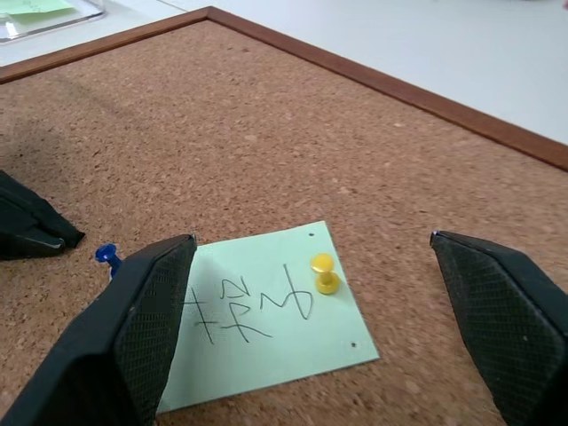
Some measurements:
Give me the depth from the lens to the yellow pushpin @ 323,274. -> That's 4.1 inches.
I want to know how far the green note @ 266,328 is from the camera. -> Somewhere near 4.0 inches.
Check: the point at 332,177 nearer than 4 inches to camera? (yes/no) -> no
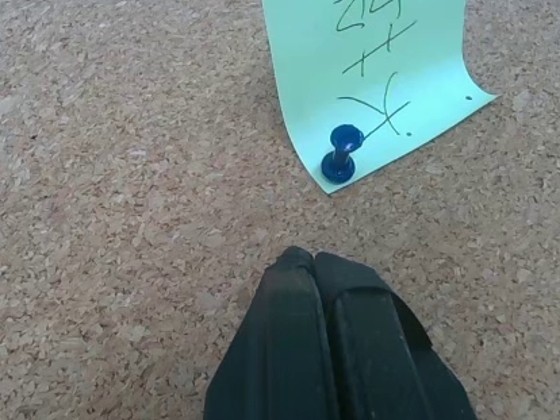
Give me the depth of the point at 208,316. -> That's 4.0 inches.
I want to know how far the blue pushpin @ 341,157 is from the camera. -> Somewhere near 4.5 inches.
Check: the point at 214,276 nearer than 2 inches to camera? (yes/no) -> no
